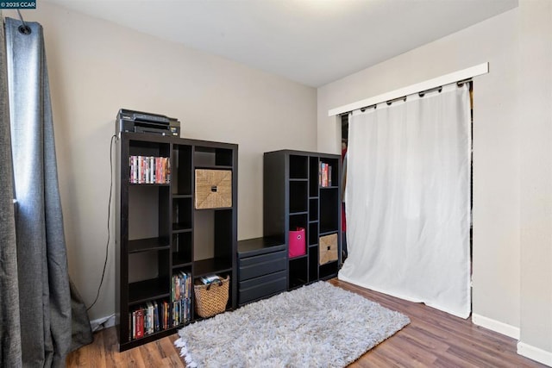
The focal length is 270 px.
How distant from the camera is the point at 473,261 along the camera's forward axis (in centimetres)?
227

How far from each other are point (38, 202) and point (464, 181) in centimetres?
321

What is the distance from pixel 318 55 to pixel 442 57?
3.76 ft

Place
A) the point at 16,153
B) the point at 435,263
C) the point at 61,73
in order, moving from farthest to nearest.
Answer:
1. the point at 435,263
2. the point at 61,73
3. the point at 16,153

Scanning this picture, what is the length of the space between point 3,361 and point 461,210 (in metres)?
3.14

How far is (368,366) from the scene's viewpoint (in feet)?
5.59

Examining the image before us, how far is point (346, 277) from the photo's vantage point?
3197 mm

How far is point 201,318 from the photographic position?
7.29ft

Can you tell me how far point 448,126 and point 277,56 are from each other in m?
1.78

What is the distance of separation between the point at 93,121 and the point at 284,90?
2.11m

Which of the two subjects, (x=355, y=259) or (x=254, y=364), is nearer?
(x=254, y=364)

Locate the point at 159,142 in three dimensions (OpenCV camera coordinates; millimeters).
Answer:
(-879, -314, 2025)

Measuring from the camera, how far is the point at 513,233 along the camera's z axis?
2041mm

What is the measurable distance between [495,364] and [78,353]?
2.76m

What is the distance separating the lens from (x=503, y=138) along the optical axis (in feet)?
6.86

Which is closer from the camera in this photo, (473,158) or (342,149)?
(473,158)

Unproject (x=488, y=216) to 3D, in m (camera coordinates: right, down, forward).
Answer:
(1.72, 0.27, 2.17)

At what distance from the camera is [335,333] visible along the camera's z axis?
2.01m

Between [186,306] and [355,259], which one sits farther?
[355,259]

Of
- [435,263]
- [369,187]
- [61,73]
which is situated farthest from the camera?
[369,187]

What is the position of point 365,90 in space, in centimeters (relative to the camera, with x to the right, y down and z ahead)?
(104, -108, 310)

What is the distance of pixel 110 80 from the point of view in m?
2.21

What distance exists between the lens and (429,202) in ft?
8.37
